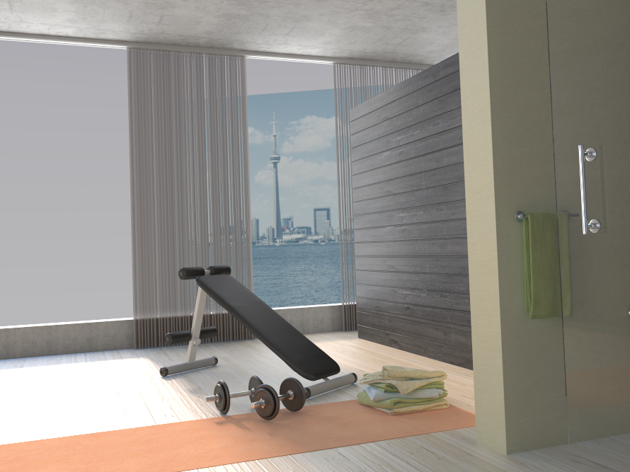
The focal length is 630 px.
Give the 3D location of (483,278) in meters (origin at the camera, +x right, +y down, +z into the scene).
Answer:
(0.70, 0.18, 2.65)

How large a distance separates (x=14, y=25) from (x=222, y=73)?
71.7 inches

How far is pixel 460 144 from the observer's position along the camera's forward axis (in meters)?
4.28

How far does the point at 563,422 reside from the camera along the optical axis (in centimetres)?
265

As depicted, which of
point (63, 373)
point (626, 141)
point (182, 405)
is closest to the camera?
point (626, 141)

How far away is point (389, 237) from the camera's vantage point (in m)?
5.24

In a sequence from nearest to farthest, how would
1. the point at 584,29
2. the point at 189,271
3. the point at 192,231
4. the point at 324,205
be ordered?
the point at 584,29 → the point at 189,271 → the point at 192,231 → the point at 324,205

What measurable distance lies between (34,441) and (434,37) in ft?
15.5

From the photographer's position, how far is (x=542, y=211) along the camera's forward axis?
8.70ft

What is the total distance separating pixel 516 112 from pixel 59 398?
9.90 ft

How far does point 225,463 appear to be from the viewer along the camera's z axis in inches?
99.2

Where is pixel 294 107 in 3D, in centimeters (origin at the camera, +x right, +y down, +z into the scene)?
(-120, -737, 3573)

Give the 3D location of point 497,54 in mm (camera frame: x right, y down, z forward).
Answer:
(750, -750, 2592)

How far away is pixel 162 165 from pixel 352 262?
2.10 metres

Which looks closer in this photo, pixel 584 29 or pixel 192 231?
pixel 584 29

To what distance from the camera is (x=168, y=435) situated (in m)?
2.93

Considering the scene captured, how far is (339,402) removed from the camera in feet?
11.4

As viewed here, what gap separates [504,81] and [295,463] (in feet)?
5.79

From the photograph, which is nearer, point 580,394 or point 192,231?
point 580,394

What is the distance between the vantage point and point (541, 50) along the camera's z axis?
2675 millimetres

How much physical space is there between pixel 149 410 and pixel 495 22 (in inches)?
102

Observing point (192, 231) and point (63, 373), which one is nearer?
point (63, 373)

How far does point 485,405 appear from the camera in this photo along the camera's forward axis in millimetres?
2666
